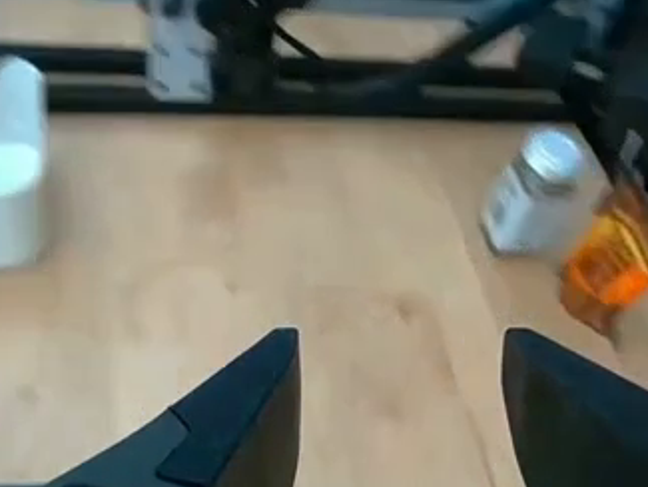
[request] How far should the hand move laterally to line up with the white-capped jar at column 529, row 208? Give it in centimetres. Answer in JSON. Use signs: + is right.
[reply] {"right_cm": 13.5}
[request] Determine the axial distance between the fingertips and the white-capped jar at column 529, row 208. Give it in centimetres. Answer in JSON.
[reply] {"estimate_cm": 39.2}
